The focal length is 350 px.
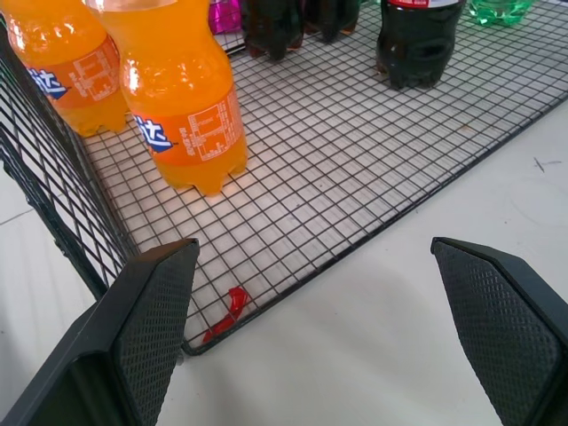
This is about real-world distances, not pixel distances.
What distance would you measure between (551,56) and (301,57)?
0.727 ft

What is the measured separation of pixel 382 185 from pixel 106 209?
185mm

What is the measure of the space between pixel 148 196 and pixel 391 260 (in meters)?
0.167

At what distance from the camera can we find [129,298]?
6.7 cm

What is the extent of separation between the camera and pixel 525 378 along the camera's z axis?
6.6 centimetres

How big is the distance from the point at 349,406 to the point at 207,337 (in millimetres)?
74

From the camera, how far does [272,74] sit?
32.6 centimetres

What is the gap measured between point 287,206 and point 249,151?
62mm

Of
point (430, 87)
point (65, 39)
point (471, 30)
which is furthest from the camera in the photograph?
point (471, 30)

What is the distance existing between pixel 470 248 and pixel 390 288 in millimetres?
99

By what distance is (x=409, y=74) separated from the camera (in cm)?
27.6

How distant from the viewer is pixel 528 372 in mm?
65

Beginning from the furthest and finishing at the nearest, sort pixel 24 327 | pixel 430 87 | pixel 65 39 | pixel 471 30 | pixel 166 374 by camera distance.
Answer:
1. pixel 471 30
2. pixel 430 87
3. pixel 65 39
4. pixel 24 327
5. pixel 166 374

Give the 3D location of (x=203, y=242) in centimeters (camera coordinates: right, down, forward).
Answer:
(-4.9, 1.7, 21.5)

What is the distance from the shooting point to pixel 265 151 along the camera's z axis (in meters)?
0.260

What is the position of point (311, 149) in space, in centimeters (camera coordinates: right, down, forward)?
(2.0, -4.8, 25.6)

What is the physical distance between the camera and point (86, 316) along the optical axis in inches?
2.58

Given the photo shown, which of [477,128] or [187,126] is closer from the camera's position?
[187,126]

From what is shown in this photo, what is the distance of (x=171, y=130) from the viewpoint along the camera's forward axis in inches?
7.49

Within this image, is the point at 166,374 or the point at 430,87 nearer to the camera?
the point at 166,374

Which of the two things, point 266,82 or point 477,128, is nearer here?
point 477,128

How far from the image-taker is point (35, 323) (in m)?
0.187

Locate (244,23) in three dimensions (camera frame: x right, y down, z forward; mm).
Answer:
(-36, -174, 315)
